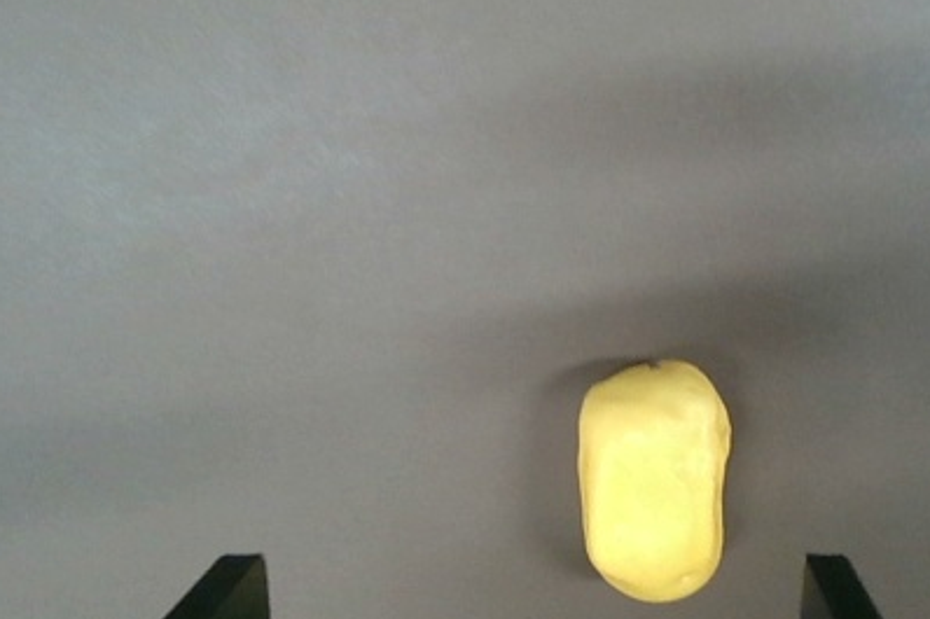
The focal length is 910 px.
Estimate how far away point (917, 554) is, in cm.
36.7
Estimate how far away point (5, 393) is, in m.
0.336
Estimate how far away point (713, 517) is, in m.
0.318
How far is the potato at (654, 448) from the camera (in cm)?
33.3
